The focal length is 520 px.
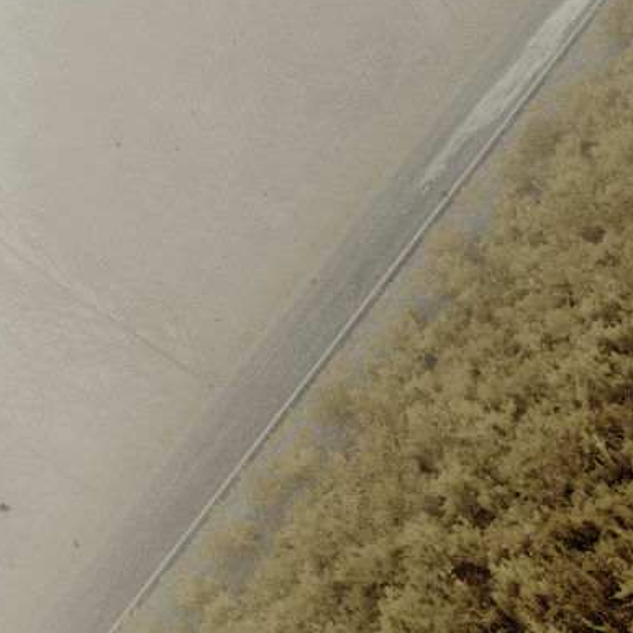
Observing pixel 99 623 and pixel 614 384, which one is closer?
pixel 614 384

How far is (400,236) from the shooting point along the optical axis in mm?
13041

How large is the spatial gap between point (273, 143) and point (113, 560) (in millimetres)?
27318

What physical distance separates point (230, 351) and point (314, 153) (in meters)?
17.1

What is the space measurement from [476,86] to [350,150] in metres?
19.0

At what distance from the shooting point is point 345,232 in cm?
1939

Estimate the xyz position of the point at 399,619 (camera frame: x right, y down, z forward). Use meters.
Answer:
(0.76, 2.79, 4.53)

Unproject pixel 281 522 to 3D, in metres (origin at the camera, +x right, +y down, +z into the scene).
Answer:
(-0.57, 3.37, 8.22)

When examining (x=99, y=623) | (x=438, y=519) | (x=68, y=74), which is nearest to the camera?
(x=438, y=519)

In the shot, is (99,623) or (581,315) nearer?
(581,315)

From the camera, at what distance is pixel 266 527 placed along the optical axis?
8498mm

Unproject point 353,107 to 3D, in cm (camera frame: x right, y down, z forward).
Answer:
(219, -1213, 3263)

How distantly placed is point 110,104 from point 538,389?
2985 cm

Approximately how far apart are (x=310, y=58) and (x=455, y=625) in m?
34.1

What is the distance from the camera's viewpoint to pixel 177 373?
30.9m

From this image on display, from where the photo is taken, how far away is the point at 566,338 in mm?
5919

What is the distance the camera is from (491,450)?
4897 millimetres

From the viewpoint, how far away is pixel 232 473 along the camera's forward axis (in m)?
11.2

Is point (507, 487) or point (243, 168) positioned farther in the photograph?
point (243, 168)

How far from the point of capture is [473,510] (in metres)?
5.38

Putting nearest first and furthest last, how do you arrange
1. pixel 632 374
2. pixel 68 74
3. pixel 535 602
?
1. pixel 535 602
2. pixel 632 374
3. pixel 68 74

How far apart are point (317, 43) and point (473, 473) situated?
107ft

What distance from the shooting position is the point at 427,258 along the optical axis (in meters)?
10.3
